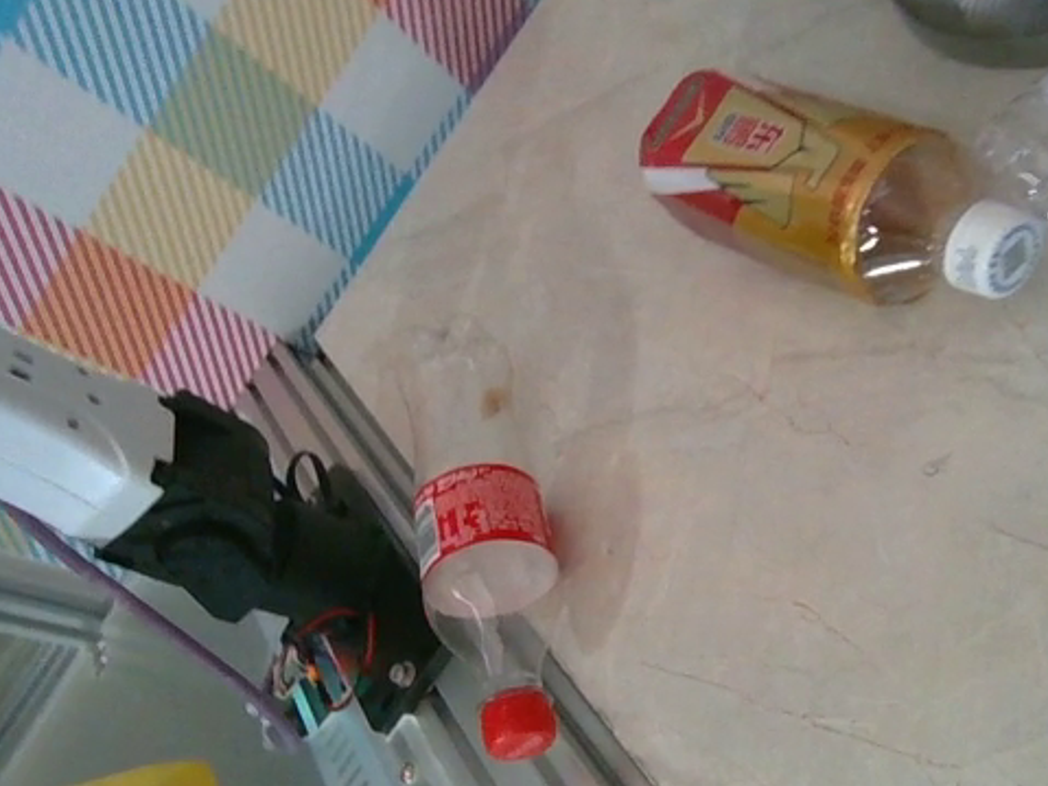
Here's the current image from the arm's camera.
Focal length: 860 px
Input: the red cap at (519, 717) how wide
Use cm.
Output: 2.9
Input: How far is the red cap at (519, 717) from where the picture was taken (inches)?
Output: 13.3
